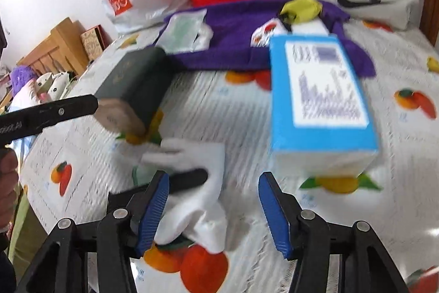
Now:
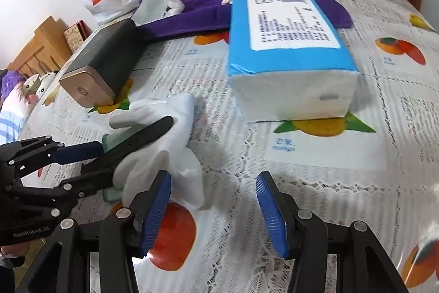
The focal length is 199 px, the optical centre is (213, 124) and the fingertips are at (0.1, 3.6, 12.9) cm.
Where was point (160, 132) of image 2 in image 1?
[194, 183]
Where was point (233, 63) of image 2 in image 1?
[277, 137]
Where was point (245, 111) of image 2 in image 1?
[278, 168]
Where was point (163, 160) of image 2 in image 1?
[197, 212]
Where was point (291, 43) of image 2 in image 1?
[328, 121]
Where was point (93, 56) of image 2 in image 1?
[124, 88]
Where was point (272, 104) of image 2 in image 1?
[302, 164]
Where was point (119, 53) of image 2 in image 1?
[149, 84]
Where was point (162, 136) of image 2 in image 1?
[196, 187]
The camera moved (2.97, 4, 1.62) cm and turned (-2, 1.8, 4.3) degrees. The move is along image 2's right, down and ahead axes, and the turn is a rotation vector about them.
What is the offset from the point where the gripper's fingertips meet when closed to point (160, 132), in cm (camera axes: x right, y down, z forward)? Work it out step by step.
Same point in image 1: (194, 183)
Lens distortion: small
Without the rotation = (194, 183) rotated by (2, -1.8, -4.3) degrees = (192, 177)
Disparity in y = 177 − 132 = 45 px
Pixels from centre = 177 − 124 = 53 px
Depth = (focal length × move down − pixels from centre × move ahead) ÷ disparity = (199 × 4 − 53 × 1.62) ÷ 45 = (796 − 85.86) ÷ 45 = 710.14 ÷ 45 = 15.8 cm
Right of the camera = (x − centre x) × depth ÷ focal length = (160 − 213) × 15.8 ÷ 199 = -4.2 cm
Down from the camera = (y − centre y) × depth ÷ focal length = (132 − 124) × 15.8 ÷ 199 = 0.6 cm
From the fingertips = (right, down, depth) − fingertips = (-4.2, 0.6, 15.8) − (0.1, 3.6, 12.9) = (-4.3, -3.0, 2.9) cm
Would the fingertips close on that exact spot? no
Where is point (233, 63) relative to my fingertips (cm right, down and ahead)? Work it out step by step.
Same point in image 1: (277, 137)
Lens distortion: small
Without the rotation = (277, 137) rotated by (2, -1.8, -4.3) degrees = (271, 125)
Disparity in y = 125 − 63 = 62 px
Pixels from centre = 125 − 124 = 1 px
Depth = (focal length × move down − pixels from centre × move ahead) ÷ disparity = (199 × 4 − 1 × 1.62) ÷ 62 = (796 − 1.62) ÷ 62 = 794.38 ÷ 62 = 12.8 cm
Right of the camera ≈ 1.3 cm
Down from the camera ≈ -4.1 cm
From the fingertips = (right, down, depth) − fingertips = (1.3, -4.1, 12.8) − (0.1, 3.6, 12.9) = (1.2, -7.7, -0.1) cm
Would the fingertips close on that exact spot? no
